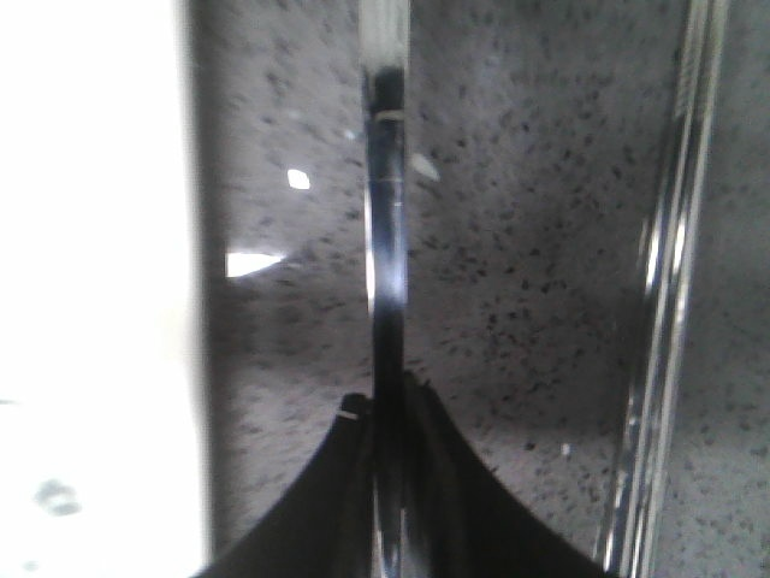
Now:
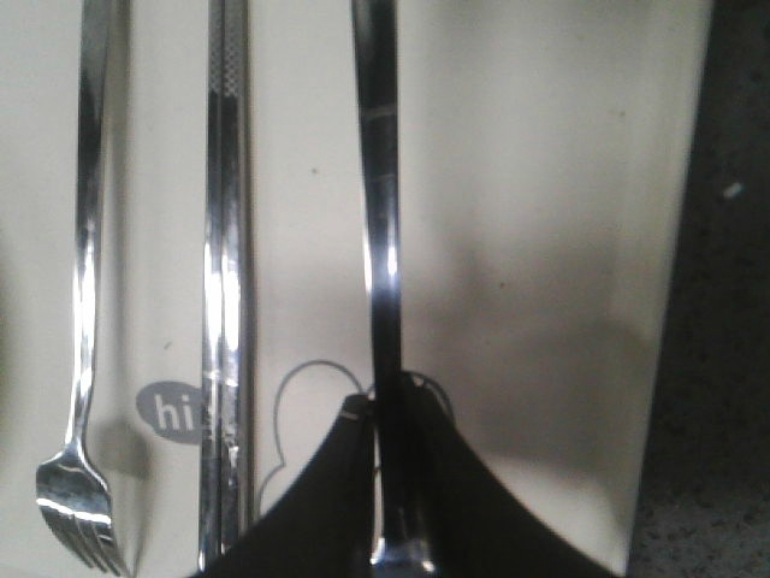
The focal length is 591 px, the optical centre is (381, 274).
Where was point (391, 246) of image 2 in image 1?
moved
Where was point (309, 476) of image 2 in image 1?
on the gripper
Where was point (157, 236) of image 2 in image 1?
out of view
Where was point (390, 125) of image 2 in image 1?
moved
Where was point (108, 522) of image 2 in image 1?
out of view
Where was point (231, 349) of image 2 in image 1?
out of view
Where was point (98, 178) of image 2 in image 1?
out of view
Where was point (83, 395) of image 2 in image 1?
out of view
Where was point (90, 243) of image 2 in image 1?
out of view
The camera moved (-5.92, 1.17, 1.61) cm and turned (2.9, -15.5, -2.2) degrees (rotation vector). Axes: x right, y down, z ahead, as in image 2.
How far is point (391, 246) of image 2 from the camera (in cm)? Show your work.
In image 1: it moved, so can't triangulate
Estimated depth ~ 10.7 cm
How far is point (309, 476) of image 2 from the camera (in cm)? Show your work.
In image 1: it moves with the camera, so can't triangulate
Estimated depth ~ 8.3 cm
